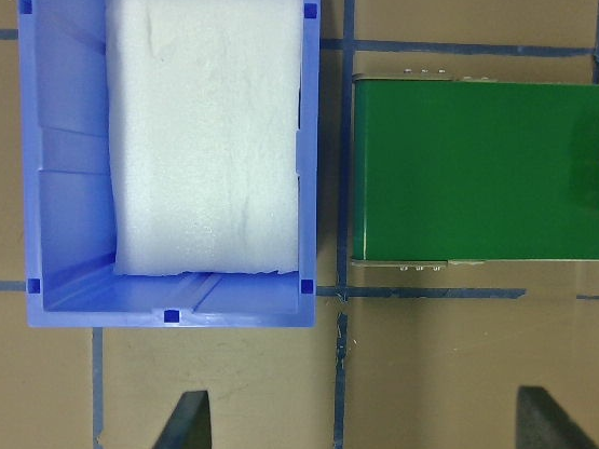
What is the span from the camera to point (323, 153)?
1.591 ft

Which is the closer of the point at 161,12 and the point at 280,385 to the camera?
the point at 161,12

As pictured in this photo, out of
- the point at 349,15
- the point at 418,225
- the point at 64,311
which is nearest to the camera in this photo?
the point at 64,311

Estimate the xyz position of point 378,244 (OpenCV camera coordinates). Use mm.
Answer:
(66, 17, 419)

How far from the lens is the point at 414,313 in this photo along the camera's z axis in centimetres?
50.0

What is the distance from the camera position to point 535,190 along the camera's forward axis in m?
0.42

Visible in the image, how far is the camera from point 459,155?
413 mm

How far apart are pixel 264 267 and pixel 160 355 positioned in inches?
5.81

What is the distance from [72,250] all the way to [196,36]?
0.21m

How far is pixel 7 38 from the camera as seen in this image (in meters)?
0.48

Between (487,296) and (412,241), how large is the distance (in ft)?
0.45

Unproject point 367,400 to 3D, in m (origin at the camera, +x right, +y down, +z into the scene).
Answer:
(0.069, 0.180, 0.508)

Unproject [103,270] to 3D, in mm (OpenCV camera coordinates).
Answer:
(-172, 40, 446)

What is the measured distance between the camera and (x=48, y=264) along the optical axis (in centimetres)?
36.4

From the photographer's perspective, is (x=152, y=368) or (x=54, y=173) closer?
(x=54, y=173)

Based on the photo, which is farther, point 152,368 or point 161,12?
point 152,368

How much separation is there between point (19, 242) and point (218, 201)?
0.677ft

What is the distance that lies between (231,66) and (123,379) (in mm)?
323

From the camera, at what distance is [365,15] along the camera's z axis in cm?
47.3

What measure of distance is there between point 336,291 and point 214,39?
262 millimetres

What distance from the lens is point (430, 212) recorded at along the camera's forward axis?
0.42 meters

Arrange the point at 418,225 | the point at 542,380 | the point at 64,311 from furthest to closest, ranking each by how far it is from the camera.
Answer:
the point at 542,380 > the point at 418,225 > the point at 64,311

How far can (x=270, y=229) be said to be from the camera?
457 millimetres
